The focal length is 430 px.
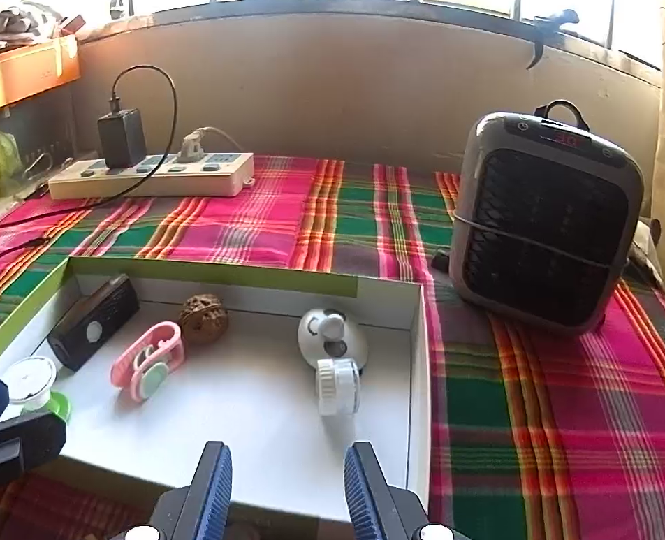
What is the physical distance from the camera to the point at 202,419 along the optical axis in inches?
7.64

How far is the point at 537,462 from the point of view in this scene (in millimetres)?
180

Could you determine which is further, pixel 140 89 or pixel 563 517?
pixel 140 89

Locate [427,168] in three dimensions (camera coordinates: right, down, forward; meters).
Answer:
(0.132, -0.143, 0.579)

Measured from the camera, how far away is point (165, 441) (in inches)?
7.10

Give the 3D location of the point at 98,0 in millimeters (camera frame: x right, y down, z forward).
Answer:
(-336, -444, 504)

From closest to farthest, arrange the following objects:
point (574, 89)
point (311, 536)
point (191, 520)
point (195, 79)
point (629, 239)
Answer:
1. point (191, 520)
2. point (311, 536)
3. point (629, 239)
4. point (574, 89)
5. point (195, 79)

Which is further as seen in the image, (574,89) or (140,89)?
(140,89)

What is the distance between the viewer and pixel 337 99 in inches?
21.79

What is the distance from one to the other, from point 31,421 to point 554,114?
0.62 meters

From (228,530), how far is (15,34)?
61.1 centimetres

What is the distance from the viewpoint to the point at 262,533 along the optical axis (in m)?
0.14

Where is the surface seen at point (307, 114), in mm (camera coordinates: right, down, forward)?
(-29, -216, 570)

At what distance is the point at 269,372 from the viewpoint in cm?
22.2

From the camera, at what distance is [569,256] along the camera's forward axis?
0.742ft

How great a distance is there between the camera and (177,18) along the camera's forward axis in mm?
522

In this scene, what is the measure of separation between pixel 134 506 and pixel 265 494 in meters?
0.06

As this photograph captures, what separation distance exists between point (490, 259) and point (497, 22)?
15.65 inches

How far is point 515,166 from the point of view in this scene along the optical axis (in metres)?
0.23

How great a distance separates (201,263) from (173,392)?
80 mm

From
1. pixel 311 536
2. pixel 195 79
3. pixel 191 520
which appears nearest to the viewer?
pixel 191 520

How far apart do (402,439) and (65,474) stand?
6.16 inches

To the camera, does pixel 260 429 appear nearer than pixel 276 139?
Yes
